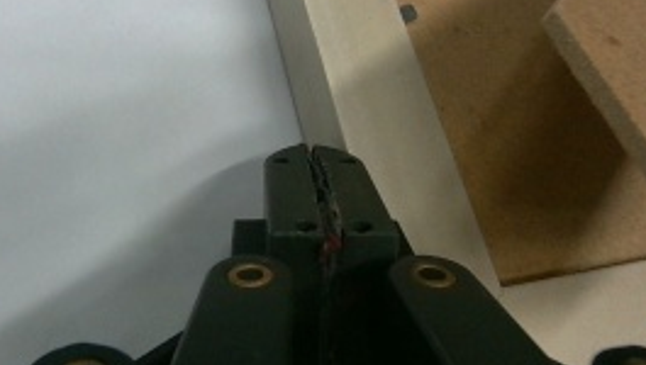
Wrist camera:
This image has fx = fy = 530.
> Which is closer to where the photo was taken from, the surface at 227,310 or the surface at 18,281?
The surface at 227,310
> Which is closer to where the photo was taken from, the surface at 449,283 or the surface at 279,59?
The surface at 449,283
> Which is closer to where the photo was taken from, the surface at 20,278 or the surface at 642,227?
The surface at 20,278
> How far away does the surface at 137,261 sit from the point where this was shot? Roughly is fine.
10 cm
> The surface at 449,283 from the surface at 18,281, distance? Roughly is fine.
8 cm
